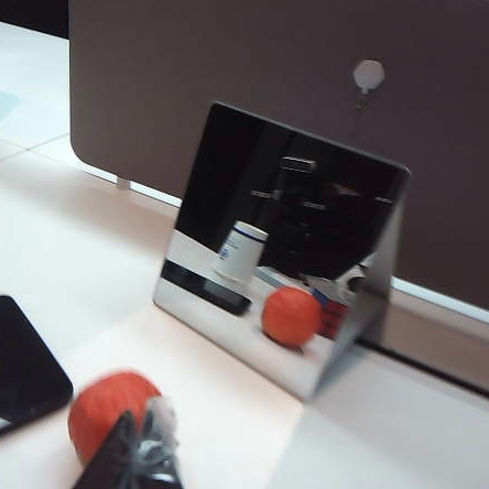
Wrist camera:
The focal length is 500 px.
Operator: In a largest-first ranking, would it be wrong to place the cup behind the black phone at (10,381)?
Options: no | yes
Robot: no
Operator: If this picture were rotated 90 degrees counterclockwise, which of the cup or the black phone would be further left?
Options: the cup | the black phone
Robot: the cup
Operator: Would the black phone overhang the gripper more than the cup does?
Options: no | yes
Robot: yes
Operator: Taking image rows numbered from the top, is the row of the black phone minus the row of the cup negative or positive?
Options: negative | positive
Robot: positive
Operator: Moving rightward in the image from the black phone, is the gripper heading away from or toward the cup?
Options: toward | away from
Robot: toward
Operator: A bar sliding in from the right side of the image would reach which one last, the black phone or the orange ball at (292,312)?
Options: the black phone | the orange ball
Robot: the black phone
